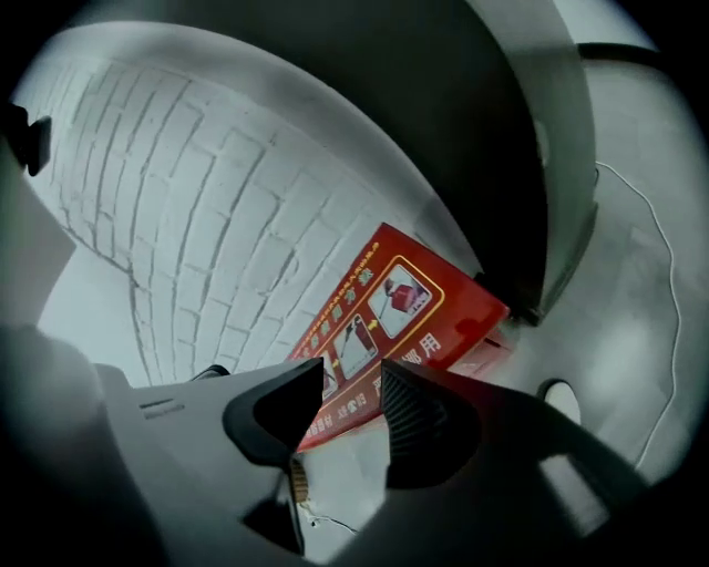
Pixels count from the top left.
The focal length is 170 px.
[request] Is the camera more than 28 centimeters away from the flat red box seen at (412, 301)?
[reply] No
